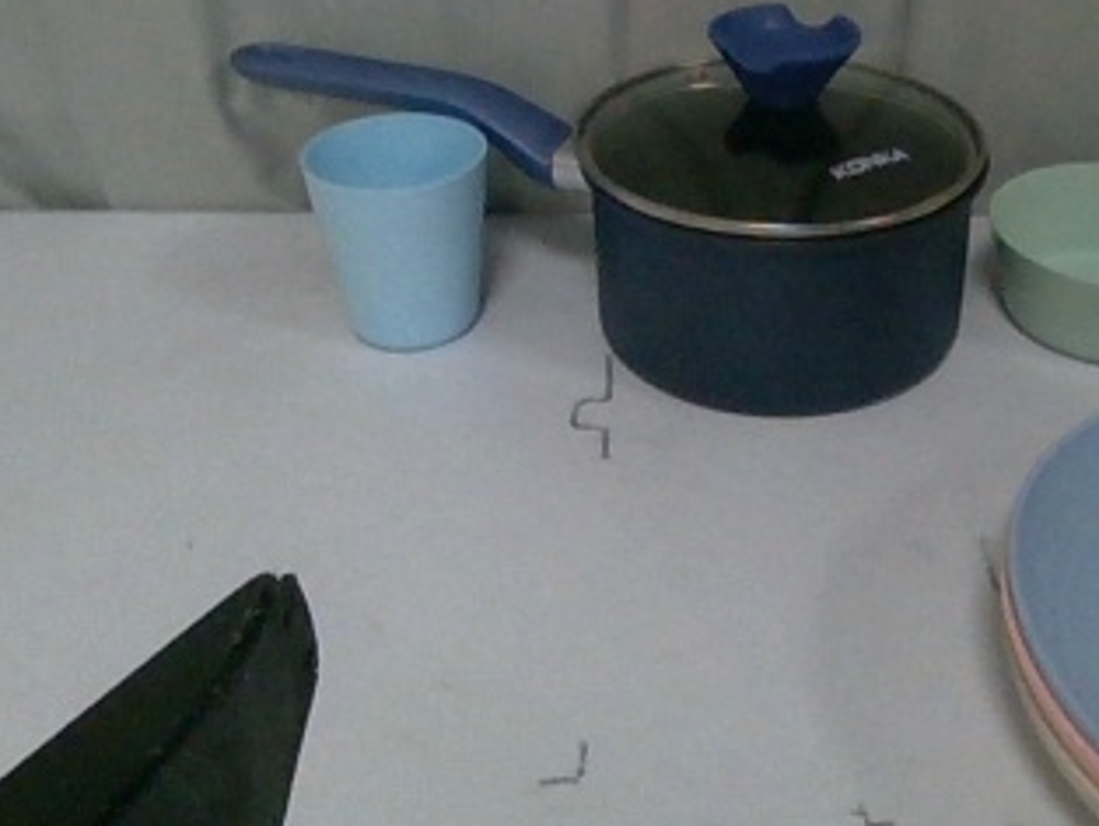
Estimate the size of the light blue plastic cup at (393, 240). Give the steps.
Real size ~ 10.1 cm
Edges: (393, 113), (393, 348)
Apparent size = 348 - 113 = 235 px
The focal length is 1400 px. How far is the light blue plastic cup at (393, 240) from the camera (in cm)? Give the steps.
Depth = focal length * real size / apparent size = 1400 * 10.1 / 235 = 60.2 cm
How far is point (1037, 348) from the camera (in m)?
0.612
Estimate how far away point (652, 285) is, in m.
0.543
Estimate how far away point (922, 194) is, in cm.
52.8
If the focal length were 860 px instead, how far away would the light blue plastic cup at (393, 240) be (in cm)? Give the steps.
Depth = focal length * real size / apparent size = 860 * 10.1 / 235 = 37.0 cm
